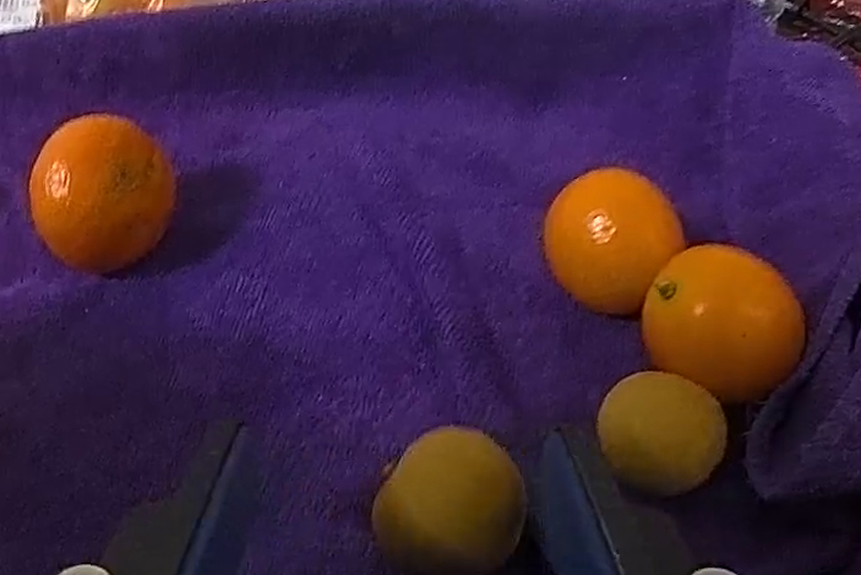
If the fingers spread to 0.01 metres, is the yellowish kumquat narrow enough for them?
A. Yes
B. No
=> B. No
The yellowish kumquat is fixed in place. Closer to the camera or farther from it: which way does the purple towel at [361, 178] have to go to reach it?
A. farther
B. closer
=> B. closer
For the yellowish kumquat to reach the purple towel at [361, 178], which vertical direction in the image does it need to move?
A. up
B. down
=> A. up
